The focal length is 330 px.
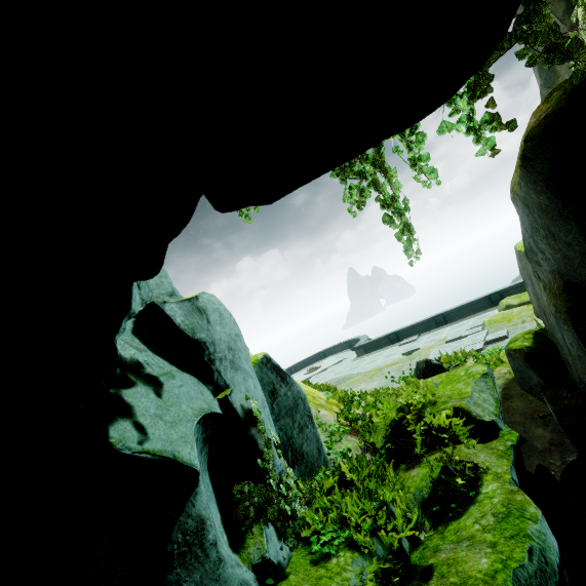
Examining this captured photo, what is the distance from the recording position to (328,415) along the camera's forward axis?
365 inches

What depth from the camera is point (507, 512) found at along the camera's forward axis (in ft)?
14.6

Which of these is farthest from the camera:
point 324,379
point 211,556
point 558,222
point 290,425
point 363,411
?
point 324,379

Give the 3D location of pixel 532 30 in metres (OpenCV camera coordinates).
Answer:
(2.99, -3.31, 4.21)

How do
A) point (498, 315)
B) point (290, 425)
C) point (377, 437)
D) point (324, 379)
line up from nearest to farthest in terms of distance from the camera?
point (290, 425) → point (377, 437) → point (498, 315) → point (324, 379)

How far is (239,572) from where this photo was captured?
155 inches

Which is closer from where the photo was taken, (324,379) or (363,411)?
(363,411)

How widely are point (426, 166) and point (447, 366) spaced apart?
5.99 meters

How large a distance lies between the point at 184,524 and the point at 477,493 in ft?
14.1

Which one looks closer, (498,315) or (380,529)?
(380,529)

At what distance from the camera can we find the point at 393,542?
4399mm

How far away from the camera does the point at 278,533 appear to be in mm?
4785

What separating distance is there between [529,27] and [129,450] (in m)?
6.89

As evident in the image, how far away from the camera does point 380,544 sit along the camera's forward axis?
4.54 metres

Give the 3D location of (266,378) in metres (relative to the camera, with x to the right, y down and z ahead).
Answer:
(-0.59, 1.81, 7.05)

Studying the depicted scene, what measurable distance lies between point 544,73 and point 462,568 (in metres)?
21.0

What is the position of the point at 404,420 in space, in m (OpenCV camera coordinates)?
(2.31, 2.62, 6.93)

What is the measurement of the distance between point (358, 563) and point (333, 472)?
1966 millimetres

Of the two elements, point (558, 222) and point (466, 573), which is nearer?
point (466, 573)

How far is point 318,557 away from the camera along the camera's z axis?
14.6 feet

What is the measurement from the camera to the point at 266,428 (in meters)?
5.53

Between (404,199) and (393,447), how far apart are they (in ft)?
16.2

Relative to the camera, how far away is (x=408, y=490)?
18.2 feet
